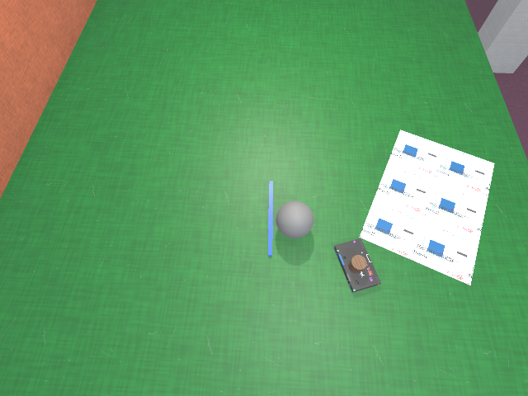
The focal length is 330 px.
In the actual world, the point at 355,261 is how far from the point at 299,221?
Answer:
~12 centimeters
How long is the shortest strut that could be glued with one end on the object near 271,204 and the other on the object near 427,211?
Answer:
~17 centimeters
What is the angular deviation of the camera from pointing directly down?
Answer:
~28°
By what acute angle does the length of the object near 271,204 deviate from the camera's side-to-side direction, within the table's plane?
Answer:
~89°
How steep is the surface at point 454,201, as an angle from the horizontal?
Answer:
~0°
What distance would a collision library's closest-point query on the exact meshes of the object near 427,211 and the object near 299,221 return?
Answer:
~10 centimeters
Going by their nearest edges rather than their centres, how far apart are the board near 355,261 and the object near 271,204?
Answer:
~12 centimeters
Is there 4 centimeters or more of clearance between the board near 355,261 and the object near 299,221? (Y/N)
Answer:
Y
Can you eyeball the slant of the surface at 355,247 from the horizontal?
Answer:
~0°
